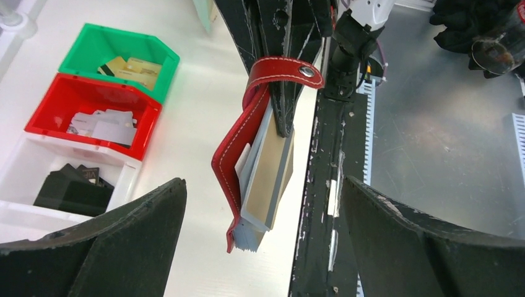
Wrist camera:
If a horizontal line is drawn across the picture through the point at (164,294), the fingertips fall above it.
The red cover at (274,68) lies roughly 2.5 inches from the fingertips.
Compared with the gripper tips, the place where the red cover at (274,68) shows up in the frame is higher.
